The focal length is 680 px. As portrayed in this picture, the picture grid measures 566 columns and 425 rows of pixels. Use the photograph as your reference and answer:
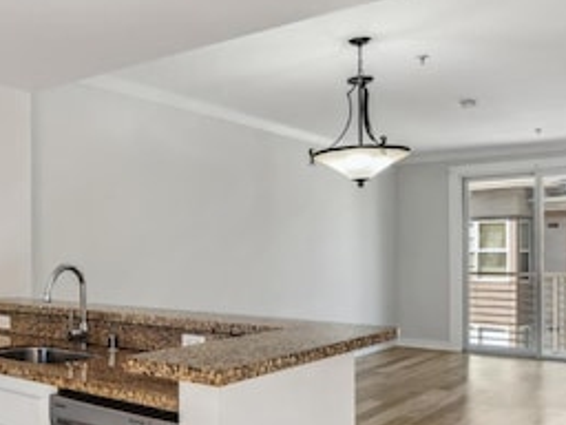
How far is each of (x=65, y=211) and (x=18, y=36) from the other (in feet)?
5.40

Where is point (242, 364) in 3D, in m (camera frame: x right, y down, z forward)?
(-0.11, 0.40, 1.80)

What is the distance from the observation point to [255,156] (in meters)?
6.58

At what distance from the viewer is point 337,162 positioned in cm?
469

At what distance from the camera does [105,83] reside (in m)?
4.71

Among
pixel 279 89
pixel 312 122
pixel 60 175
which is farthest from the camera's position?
pixel 312 122

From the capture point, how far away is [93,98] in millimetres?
4629

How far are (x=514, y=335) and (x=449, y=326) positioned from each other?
71 centimetres

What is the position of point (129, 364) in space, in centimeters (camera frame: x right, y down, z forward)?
(-42, 42, 181)

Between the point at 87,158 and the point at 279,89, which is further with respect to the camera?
the point at 279,89

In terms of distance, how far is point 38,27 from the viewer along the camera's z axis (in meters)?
2.82

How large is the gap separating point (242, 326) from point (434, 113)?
446 centimetres

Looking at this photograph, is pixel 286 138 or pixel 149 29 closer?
pixel 149 29

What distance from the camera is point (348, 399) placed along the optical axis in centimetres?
248

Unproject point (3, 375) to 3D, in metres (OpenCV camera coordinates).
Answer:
(-1.05, 0.61, 2.36)

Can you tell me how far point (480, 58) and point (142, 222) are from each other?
2.51m

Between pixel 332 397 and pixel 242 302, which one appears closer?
pixel 332 397

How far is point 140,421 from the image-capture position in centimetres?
196

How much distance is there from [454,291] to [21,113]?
6.65 metres

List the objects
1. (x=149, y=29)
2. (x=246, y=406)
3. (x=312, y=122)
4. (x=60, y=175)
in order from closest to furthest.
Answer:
(x=246, y=406), (x=149, y=29), (x=60, y=175), (x=312, y=122)

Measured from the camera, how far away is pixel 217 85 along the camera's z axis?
5.19 metres

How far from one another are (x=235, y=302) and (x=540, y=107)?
3.09 metres

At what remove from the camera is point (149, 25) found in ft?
9.51
